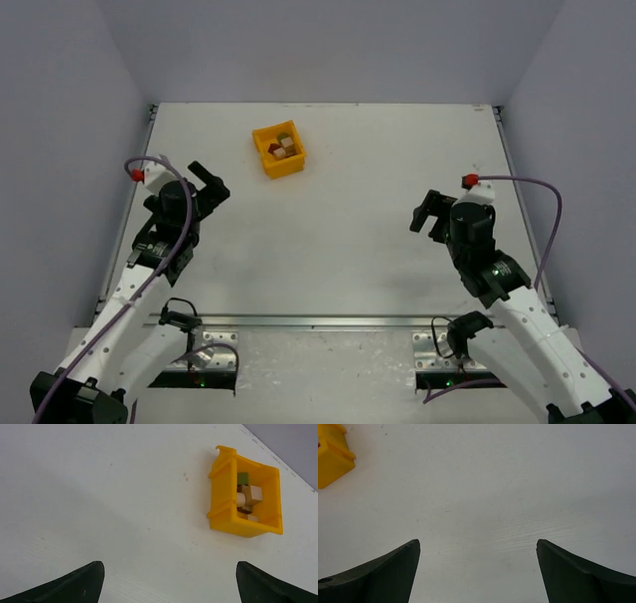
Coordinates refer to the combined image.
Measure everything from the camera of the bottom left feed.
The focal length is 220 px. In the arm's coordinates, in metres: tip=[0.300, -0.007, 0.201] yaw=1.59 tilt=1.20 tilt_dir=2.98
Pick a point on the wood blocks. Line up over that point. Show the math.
Wood blocks: at (248, 496)
Where the gripper would land: (113, 596)
Gap right in the picture ≈ 0.234 m
Gap up in the picture ≈ 0.197 m
Picture right, in the arm's axes = (cos(yaw), sin(yaw)) = (cos(1.59), sin(1.59)) = (-0.019, 1.000)
Picture up, in the arm's axes = (-sin(yaw), cos(yaw)) = (-1.000, -0.019)
Move = gap right × picture right + gap up × picture up = 0.234 × (-0.019, 1.000) + 0.197 × (-1.000, -0.019) = (-0.201, 0.230) m
Goal = tip + move = (0.300, -0.007) + (-0.201, 0.230) = (0.099, 0.223) m
Length of the move = √((-0.201)² + 0.230²) = 0.305 m
Lined up to begin with (within 0.02 m)? 0.305 ≥ 0.02, so no
